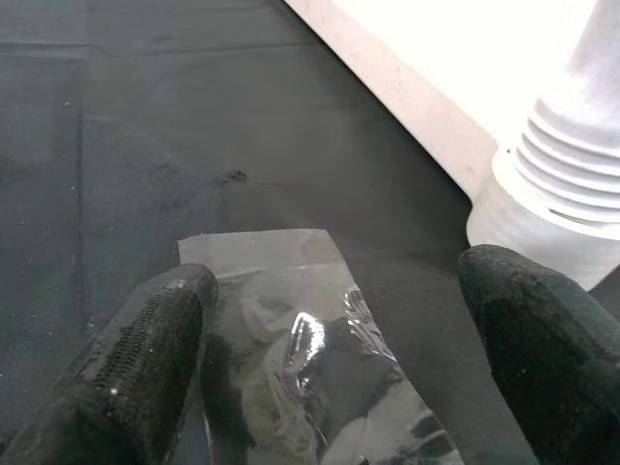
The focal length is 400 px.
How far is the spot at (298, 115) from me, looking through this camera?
24.8 cm.
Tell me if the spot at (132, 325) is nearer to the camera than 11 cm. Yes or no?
Yes.
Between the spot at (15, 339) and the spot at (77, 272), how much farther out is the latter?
2.1 cm.
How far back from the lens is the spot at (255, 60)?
29.9 cm.
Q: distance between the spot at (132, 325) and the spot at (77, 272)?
10.2 cm.
